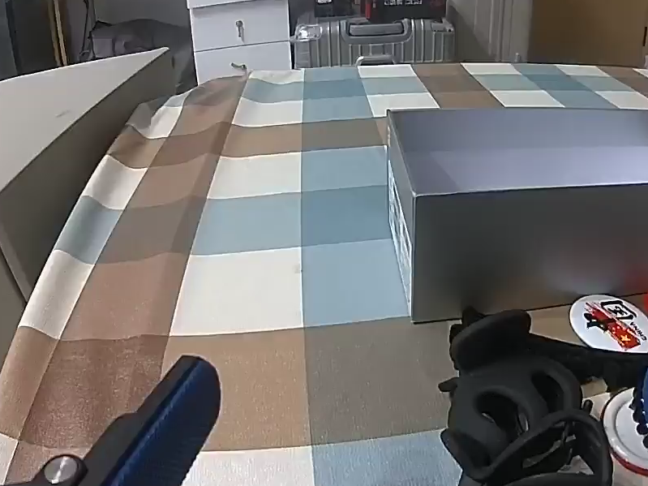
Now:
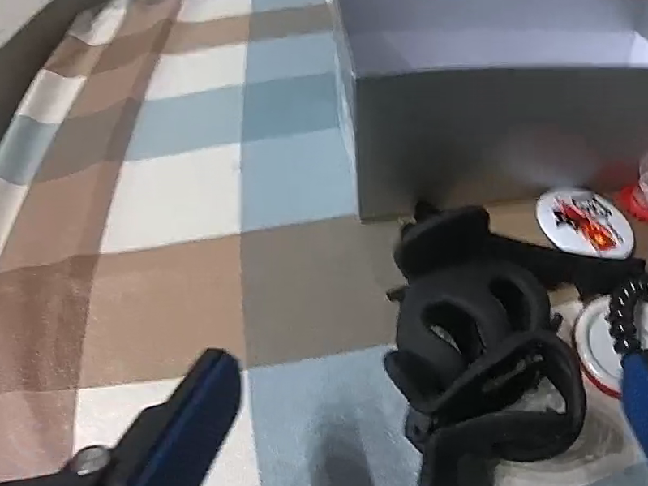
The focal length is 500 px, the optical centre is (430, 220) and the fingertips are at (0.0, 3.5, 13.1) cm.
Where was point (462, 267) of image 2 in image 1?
[506, 362]
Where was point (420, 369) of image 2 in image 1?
[471, 445]
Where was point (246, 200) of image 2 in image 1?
[307, 299]
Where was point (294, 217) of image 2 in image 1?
[353, 317]
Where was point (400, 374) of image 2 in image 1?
[455, 446]
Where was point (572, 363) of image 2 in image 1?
[602, 438]
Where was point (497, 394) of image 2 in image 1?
[535, 468]
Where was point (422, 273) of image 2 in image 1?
[471, 368]
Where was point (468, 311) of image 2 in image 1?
[512, 397]
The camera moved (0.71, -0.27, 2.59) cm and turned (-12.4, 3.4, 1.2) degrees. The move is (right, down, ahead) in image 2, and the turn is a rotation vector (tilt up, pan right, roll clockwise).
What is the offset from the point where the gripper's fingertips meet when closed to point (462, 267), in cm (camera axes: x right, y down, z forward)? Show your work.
Match in image 1: (506, 362)
Lens distortion: too large to triangulate
Depth ≈ 14.6 cm
Right of the camera = (x - centre x) * depth / focal length = (462 - 430) * 14.6 / 500 = 0.9 cm
Down from the camera = (y - centre y) * depth / focal length = (267 - 220) * 14.6 / 500 = 1.4 cm
Offset = (right, down, depth) - fingertips = (0.9, 1.4, 14.6) - (0.0, 3.5, 13.1) = (0.9, -2.1, 1.5) cm
Between the fingers? no
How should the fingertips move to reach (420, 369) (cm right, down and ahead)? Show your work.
Match in image 1: (471, 445)
Lens distortion: too large to triangulate
Depth ≈ 12.7 cm
Right of the camera = (x - centre x) * depth / focal length = (420 - 430) * 12.7 / 500 = -0.3 cm
Down from the camera = (y - centre y) * depth / focal length = (369 - 220) * 12.7 / 500 = 3.8 cm
Offset = (right, down, depth) - fingertips = (-0.3, 3.8, 12.7) - (0.0, 3.5, 13.1) = (-0.3, 0.3, -0.4) cm
Between the fingers? yes
